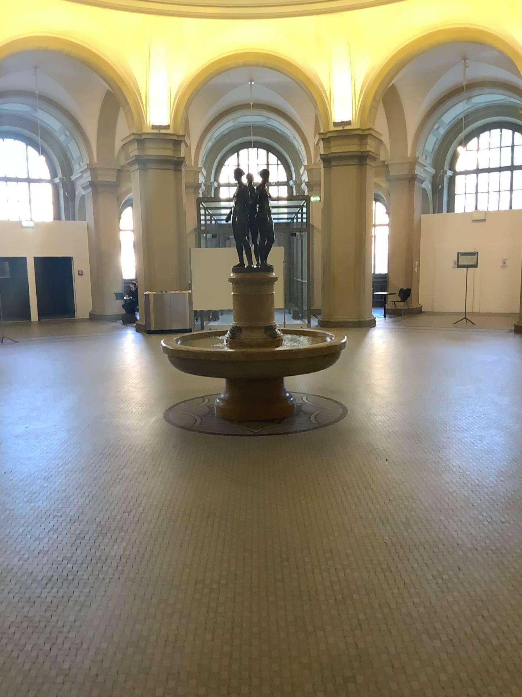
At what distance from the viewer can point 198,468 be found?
4.46 metres

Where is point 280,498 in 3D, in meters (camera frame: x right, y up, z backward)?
(0.13, -1.05, -3.87)

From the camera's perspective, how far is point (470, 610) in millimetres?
2586

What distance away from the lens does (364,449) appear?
15.7 ft

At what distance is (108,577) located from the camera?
115 inches

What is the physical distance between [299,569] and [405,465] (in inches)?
67.3

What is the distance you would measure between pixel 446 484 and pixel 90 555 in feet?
7.84

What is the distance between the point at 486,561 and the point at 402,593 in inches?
23.2

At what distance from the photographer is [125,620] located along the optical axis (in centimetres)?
255

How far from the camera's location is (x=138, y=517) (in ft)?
11.8

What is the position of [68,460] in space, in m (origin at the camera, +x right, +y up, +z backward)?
(-1.54, -0.96, -4.63)

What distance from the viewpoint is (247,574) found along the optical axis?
9.55ft

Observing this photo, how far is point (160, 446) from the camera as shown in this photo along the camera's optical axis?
4.98 m

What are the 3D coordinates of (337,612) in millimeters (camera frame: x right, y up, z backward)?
(345, -1213, -2582)

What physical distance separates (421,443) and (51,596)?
10.3ft

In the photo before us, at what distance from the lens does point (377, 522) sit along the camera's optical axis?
11.4ft
